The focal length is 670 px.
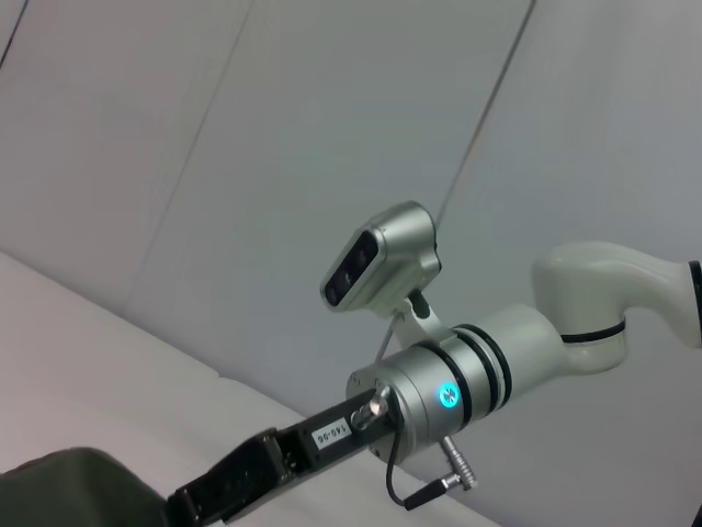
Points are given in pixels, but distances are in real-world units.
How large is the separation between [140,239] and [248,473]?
26.68 inches

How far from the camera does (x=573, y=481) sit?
0.77 metres

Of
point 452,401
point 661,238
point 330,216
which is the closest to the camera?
point 452,401

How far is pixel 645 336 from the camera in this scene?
76.3cm

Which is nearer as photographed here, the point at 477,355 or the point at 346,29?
the point at 477,355

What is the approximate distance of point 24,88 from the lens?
1.09m

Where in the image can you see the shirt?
[66, 489]

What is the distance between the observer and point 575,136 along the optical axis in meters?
0.81

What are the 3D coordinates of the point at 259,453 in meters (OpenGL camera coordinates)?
(-0.050, -0.110, -0.397)

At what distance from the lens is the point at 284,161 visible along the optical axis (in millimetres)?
939

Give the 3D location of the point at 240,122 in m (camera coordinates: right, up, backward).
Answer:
(-0.149, 0.211, -0.970)

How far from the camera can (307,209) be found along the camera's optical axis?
0.92 meters

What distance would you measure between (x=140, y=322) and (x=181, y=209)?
17.7 cm

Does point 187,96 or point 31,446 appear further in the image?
point 187,96

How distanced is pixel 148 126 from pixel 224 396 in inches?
17.75

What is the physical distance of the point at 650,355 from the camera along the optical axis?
76.0cm

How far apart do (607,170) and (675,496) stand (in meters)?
0.37

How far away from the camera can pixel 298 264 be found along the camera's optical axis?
0.92m
